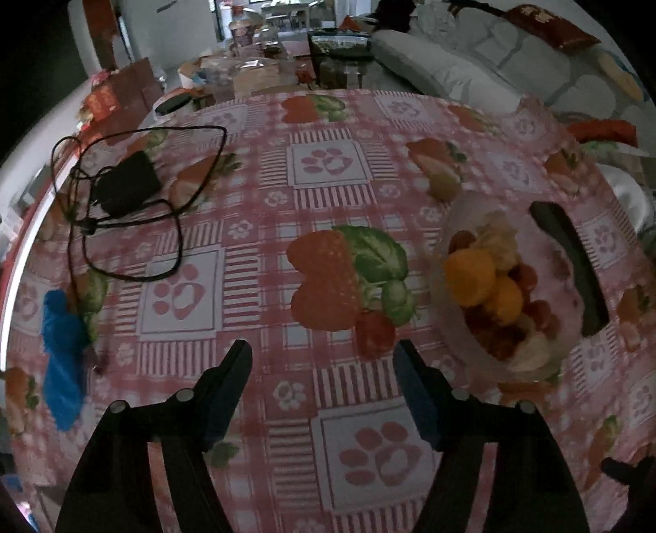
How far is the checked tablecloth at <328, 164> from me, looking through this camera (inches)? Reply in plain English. The checked tablecloth at <328, 164> has a depth from the camera of 8.6 in.
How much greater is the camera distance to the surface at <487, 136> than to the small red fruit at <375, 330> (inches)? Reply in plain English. How much farther the surface at <487, 136> is than the small red fruit at <375, 330> from the camera: 4.9 in.
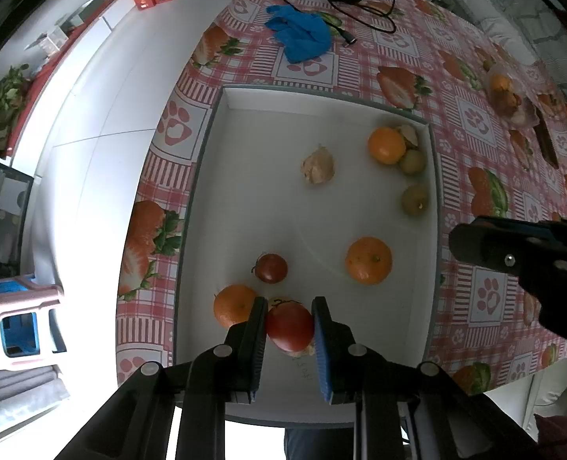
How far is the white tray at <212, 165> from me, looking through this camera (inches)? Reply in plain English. The white tray at <212, 165> has a depth from the camera of 8.0 in.
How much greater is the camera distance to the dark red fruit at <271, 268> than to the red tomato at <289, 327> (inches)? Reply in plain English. How much farther the dark red fruit at <271, 268> is than the red tomato at <289, 327> from the camera: 2.9 in.
